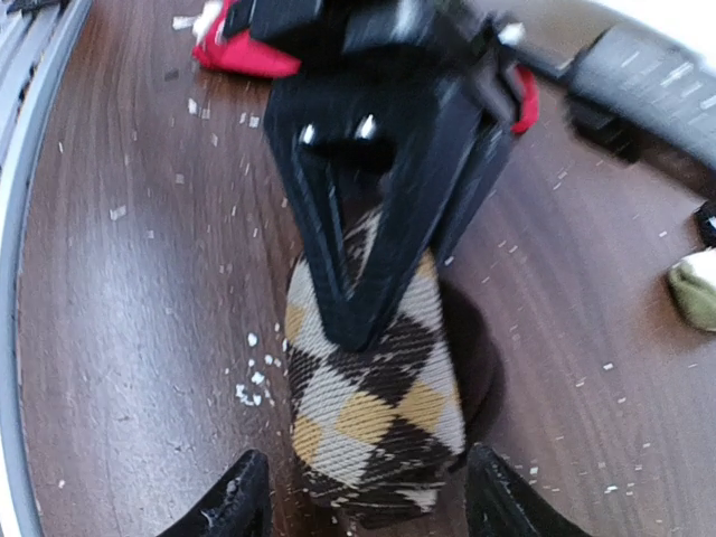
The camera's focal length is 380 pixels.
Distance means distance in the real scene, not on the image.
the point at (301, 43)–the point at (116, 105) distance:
0.160 metres
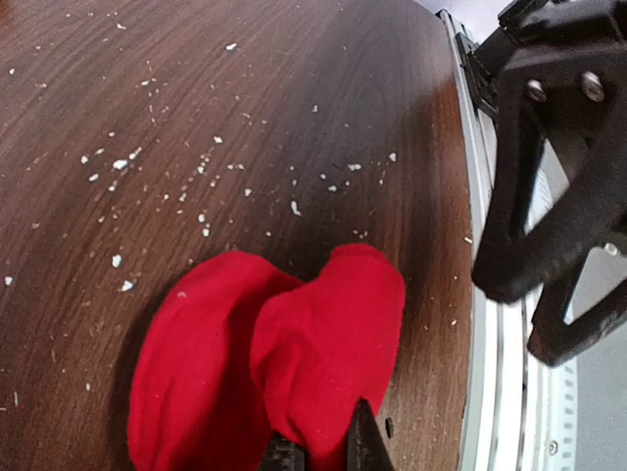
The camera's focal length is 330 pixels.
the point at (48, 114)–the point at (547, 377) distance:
0.316 metres
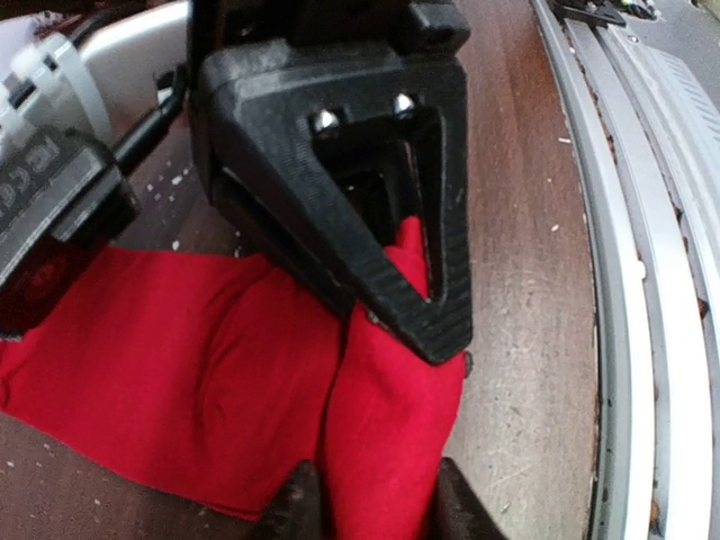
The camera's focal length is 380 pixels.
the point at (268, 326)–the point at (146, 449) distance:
0.059 metres
